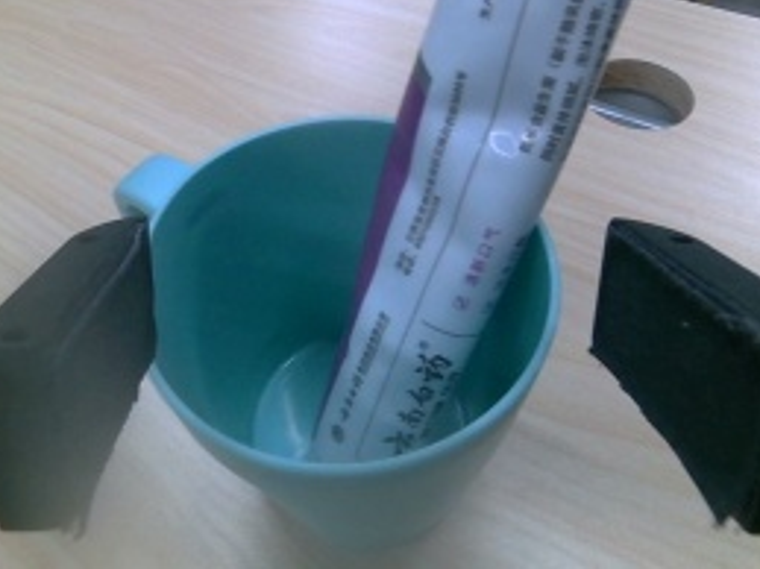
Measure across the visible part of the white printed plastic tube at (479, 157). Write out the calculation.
True size: about 3.5 cm
Opposite edges: (396, 124), (549, 185)
Size in pixels = sqrt((549 - 396)^2 + (185 - 124)^2) = 165 px
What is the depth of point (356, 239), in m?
0.19
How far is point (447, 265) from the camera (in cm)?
13.3
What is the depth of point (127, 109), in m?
0.33
